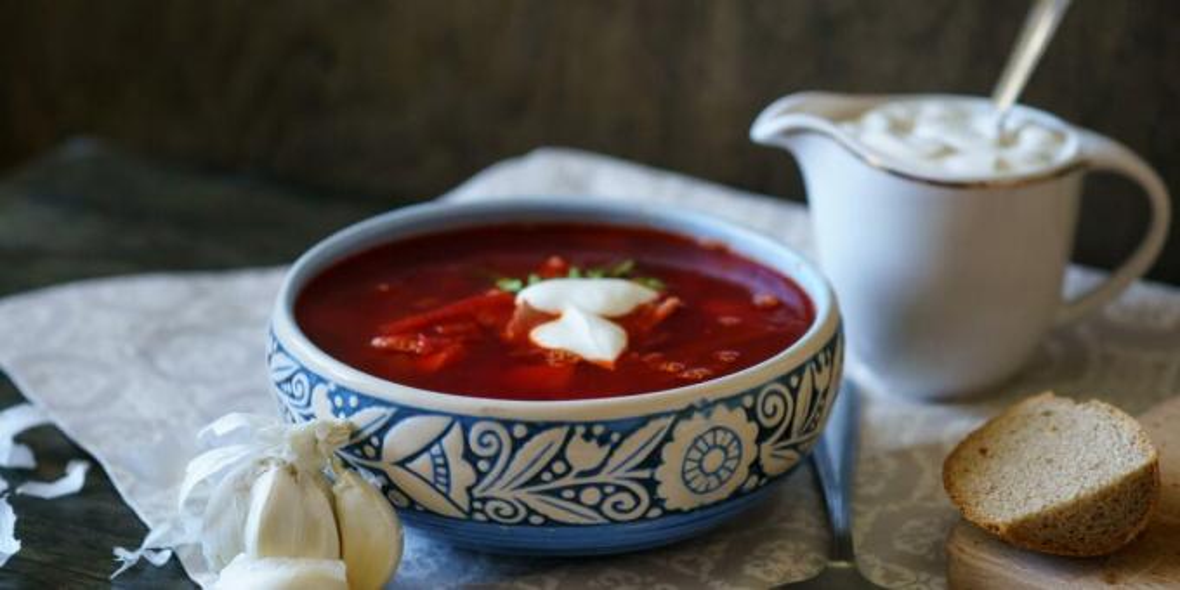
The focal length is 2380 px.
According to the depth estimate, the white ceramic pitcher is 76.5cm from the camera.
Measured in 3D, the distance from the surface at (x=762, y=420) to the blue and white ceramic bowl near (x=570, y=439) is 5.8cm.
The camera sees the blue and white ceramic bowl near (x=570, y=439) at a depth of 64.8cm.
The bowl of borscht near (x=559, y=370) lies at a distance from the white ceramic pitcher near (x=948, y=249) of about 15.3cm.
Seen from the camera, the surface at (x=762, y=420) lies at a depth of 67.0cm.
